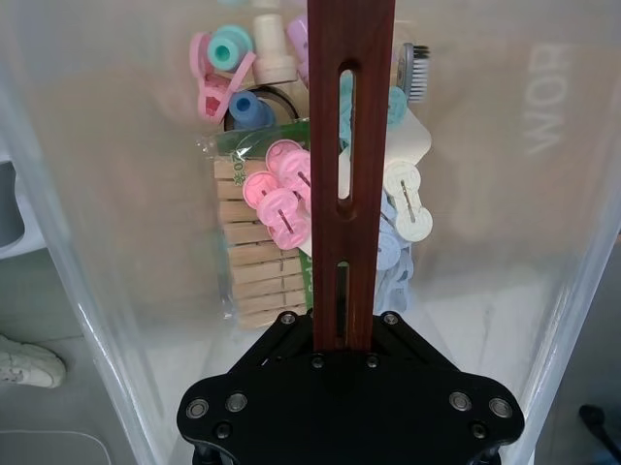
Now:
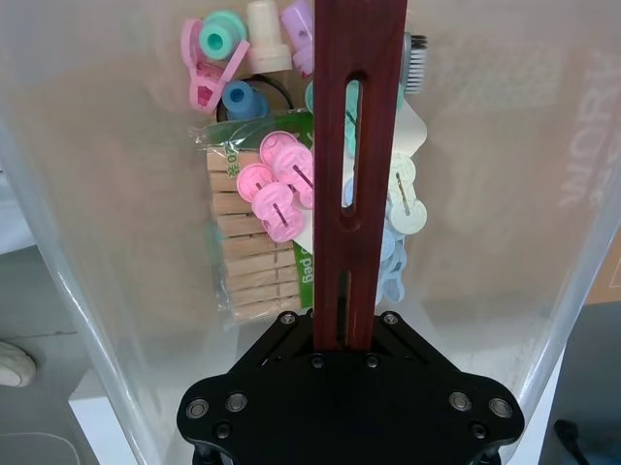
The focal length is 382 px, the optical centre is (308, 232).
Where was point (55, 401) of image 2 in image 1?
[86, 401]
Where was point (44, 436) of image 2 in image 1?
[76, 436]
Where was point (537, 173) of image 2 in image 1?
[500, 125]
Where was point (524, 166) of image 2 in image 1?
[488, 118]
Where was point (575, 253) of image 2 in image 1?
[548, 200]
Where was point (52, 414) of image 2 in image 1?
[83, 414]
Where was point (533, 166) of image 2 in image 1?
[496, 118]
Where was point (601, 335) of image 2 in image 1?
[617, 314]
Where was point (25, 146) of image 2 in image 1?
[50, 127]
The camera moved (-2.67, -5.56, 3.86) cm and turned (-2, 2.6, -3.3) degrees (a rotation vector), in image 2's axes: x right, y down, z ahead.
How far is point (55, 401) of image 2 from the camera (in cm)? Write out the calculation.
Same point in image 1: (86, 401)
Lens distortion: small
With the camera's turn undone = (86, 401) rotated by (2, -2.6, 3.3) degrees = (56, 376)
Disparity in y = 376 - 401 = -25 px
Pixels from centre = 376 - 232 = 144 px
Depth = (focal length × move down - pixels from centre × move ahead) / disparity = (382 × (-5.56) - 144 × 3.86) / (-25) = (-2123.92 - 555.84) / (-25) = -2679.76 / (-25) = 107.2 cm
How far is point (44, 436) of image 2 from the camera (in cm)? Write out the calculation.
Same point in image 1: (76, 436)
Lens distortion: small
With the camera's turn undone = (76, 436) rotated by (2, -2.6, 3.3) degrees = (45, 411)
Disparity in y = 411 - 436 = -25 px
Pixels from centre = 411 - 232 = 179 px
Depth = (focal length × move down - pixels from centre × move ahead) / disparity = (382 × (-5.56) - 179 × 3.86) / (-25) = (-2123.92 - 690.94) / (-25) = -2814.86 / (-25) = 112.6 cm
